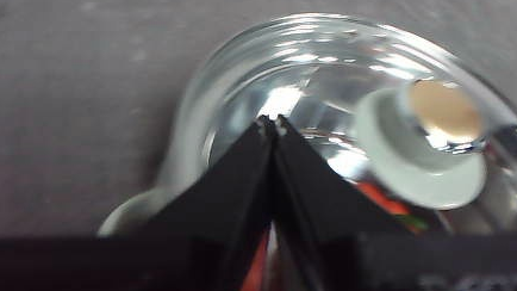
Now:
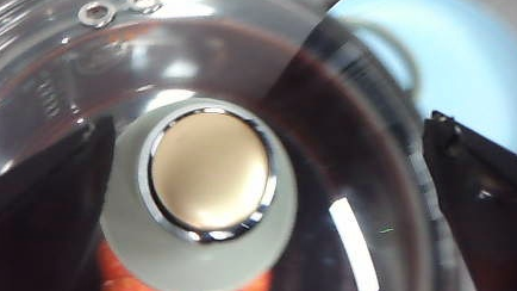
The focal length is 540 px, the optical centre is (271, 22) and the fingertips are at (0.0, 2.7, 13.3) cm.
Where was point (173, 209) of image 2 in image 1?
[423, 122]
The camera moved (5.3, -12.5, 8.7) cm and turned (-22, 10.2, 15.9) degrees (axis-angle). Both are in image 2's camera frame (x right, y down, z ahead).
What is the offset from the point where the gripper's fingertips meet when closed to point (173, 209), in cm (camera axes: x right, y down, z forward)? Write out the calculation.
Match in image 1: (423, 122)
Lens distortion: small
Without the rotation = (423, 122) rotated by (22, -10.2, -15.9) degrees = (317, -117)
Disparity in y = -117 - 209 = -326 px
Pixels from centre = -117 - 22 = -139 px
Depth = (focal length * move down - pixels from centre * move ahead) / disparity = (540 * (-12.5) - (-139) * 8.7) / (-326) = (-6750 - (-1209.3)) / (-326) = -5540.7 / (-326) = 17.0 cm
Right of the camera = (x - centre x) * depth / focal length = (173 - 271) * 17.0 / 540 = -3.1 cm
Down from the camera = (y - centre y) * depth / focal length = (209 - 22) * 17.0 / 540 = 5.9 cm
From the fingertips = (right, down, depth) - fingertips = (-3.1, 5.9, 17.0) - (0.0, 2.7, 13.3) = (-3.1, 3.2, 3.7) cm
Would the fingertips close on that exact spot? no
